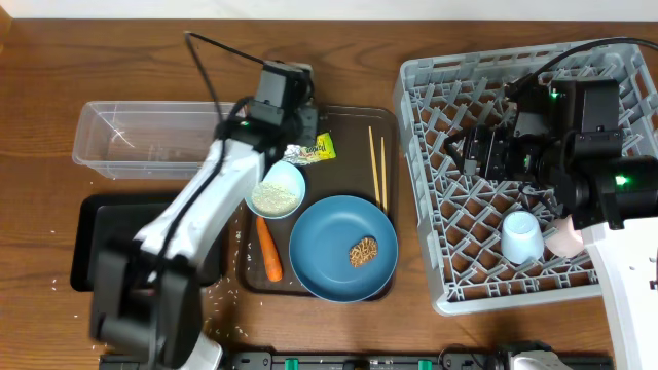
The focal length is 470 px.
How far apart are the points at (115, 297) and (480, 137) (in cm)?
45.3
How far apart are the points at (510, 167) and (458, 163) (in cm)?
7.0
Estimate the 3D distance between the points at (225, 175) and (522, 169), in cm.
35.0
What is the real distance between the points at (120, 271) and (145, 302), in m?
0.06
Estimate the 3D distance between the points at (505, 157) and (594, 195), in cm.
16.3
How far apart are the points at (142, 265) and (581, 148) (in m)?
0.46
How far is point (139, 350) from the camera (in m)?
0.45
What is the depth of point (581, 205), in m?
0.45
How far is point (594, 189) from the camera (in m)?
0.43
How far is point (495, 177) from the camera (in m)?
0.59
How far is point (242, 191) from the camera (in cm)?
55.9
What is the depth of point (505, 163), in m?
0.59
